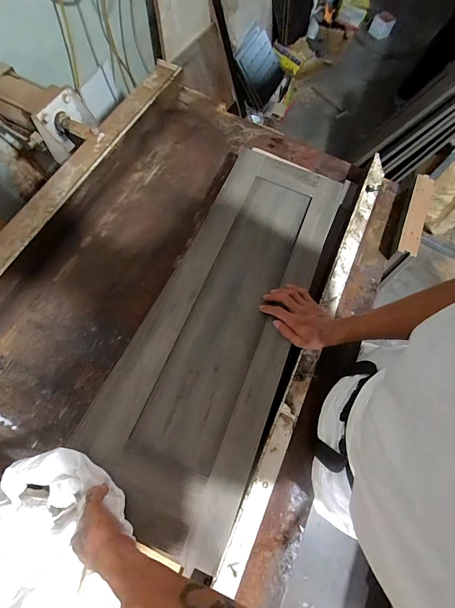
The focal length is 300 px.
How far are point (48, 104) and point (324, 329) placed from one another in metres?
0.889

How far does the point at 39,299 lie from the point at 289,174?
0.677m

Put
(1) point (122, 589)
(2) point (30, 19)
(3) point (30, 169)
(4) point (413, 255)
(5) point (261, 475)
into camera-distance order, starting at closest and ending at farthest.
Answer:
(1) point (122, 589) → (5) point (261, 475) → (4) point (413, 255) → (2) point (30, 19) → (3) point (30, 169)

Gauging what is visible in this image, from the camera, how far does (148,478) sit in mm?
492

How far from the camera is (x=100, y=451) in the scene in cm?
49.4

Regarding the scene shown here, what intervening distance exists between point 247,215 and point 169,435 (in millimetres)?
505

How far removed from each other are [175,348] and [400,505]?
1.420 ft

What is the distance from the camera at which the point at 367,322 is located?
520mm

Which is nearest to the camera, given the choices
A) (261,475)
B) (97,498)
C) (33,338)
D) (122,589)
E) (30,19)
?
(122,589)

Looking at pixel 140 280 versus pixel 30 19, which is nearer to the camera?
pixel 140 280

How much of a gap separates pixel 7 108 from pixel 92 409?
0.822 meters

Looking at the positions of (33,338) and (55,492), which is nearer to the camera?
(55,492)

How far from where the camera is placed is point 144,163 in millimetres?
828

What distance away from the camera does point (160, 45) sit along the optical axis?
1304 mm

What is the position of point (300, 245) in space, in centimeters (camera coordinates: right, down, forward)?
(17.2, -13.8, 69.8)

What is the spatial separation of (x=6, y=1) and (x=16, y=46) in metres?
0.096

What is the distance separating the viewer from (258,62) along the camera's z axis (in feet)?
6.861

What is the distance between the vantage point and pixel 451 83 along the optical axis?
1.243 meters

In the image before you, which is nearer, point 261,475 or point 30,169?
point 261,475

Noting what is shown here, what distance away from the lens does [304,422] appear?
2.111 feet

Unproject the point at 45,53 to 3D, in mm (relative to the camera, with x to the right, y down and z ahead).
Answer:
(-566, -778, 919)

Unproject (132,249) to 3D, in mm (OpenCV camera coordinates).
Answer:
(-232, -132, 726)

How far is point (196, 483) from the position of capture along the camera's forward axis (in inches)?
19.44
